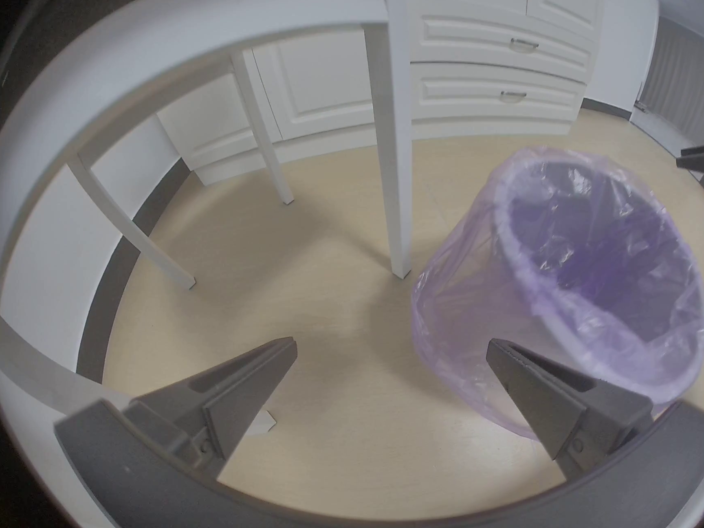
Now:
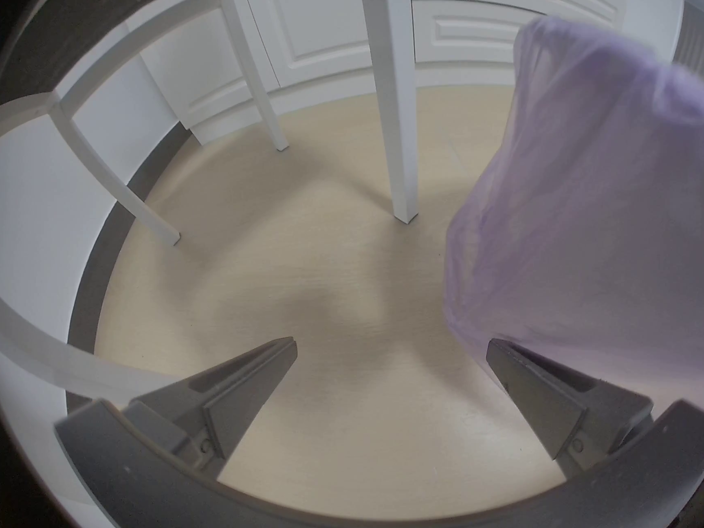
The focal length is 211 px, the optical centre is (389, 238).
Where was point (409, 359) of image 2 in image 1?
[406, 386]
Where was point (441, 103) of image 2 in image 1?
[428, 159]
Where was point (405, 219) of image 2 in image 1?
[401, 275]
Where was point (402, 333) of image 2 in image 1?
[400, 366]
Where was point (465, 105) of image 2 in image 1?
[449, 161]
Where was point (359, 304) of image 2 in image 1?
[366, 346]
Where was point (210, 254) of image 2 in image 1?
[229, 299]
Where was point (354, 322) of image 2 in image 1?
[363, 359]
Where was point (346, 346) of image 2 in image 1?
[357, 378]
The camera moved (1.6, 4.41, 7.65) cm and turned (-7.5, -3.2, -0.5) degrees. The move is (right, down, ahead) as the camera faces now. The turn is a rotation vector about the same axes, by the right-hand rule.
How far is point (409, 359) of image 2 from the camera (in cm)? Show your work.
Same point in image 1: (406, 386)
Lens distortion: too large to triangulate
Estimated depth ≈ 20.1 cm
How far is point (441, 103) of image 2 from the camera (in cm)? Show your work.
Same point in image 1: (428, 159)
Lens distortion: too large to triangulate
Estimated depth ≈ 50.1 cm
